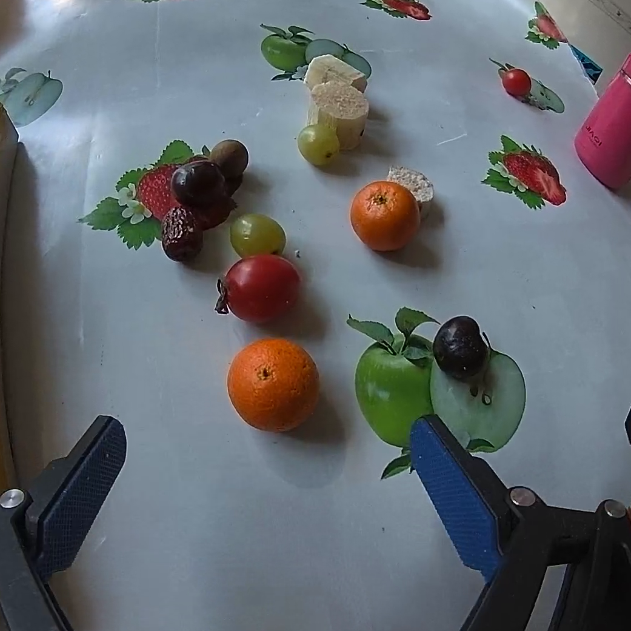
Query: Suppose the red tomato located at (x=262, y=287) is rotated so it points at the dark plum. Does it then point right or left in the camera's view?
Result: right
Query: Would the dark plum have to move rightward in the image to sit directly above or below the red tomato located at (x=262, y=287)?
Result: no
